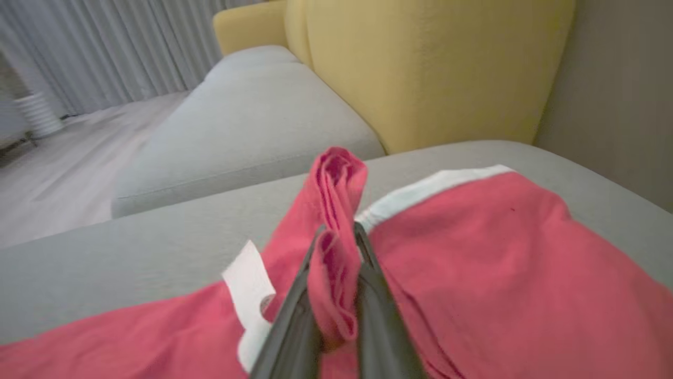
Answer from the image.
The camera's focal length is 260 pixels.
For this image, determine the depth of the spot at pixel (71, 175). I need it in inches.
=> That's 58.3in.
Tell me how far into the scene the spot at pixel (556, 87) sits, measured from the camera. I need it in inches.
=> Estimated at 18.6in.
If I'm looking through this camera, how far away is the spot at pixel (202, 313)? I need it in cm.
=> Around 17.5cm.
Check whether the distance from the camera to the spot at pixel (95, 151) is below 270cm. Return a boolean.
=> true
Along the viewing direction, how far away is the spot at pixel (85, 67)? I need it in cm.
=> Approximately 271.6cm.
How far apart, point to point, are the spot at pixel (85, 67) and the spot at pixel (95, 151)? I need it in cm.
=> approx 186.0cm
